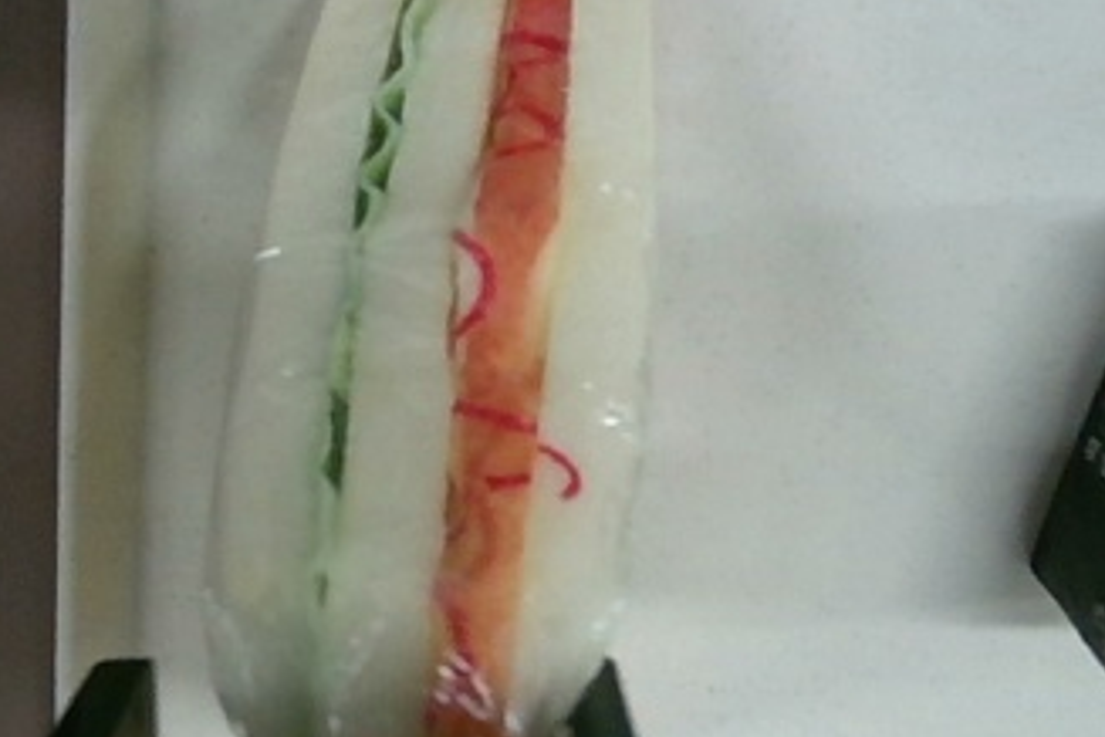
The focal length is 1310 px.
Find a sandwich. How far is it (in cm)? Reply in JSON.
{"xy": [440, 451], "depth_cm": 13.6}
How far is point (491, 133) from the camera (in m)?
0.158
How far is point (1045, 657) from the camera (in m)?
0.239
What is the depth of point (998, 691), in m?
0.240
